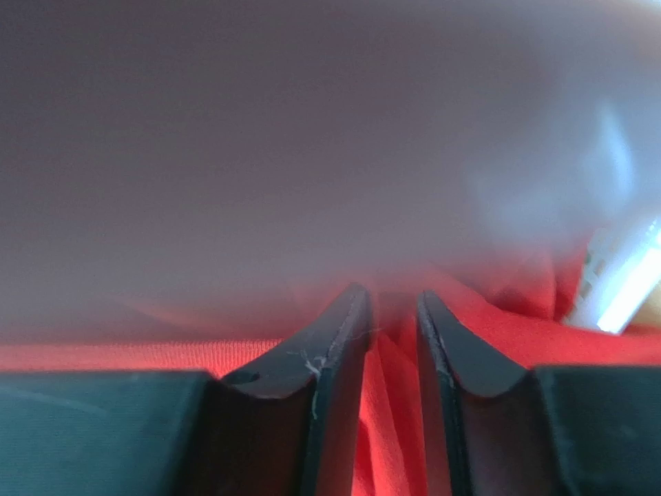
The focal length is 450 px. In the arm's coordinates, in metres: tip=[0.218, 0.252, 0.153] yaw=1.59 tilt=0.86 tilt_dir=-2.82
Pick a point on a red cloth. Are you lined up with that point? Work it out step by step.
Red cloth: at (396, 351)
Going straight down, the gripper lands at: (389, 297)
Gap right in the image ≈ 0.002 m
Gap up in the image ≈ -0.019 m
Image right, in the arm's axes = (cos(yaw), sin(yaw)) = (cos(1.59), sin(1.59)) = (-0.019, 1.000)
Image up, in the arm's axes = (-sin(yaw), cos(yaw)) = (-1.000, -0.019)
Move = gap right × image right + gap up × image up = 0.002 × (-0.019, 1.000) + (-0.019) × (-1.000, -0.019) = (0.019, 0.002) m
Target = tip + move = (0.218, 0.252) + (0.019, 0.002) = (0.237, 0.254) m
Distance to move = √(0.019² + 0.002²) = 0.019 m
Lined up (within 0.02 m)? 0.019 < 0.02, so yes
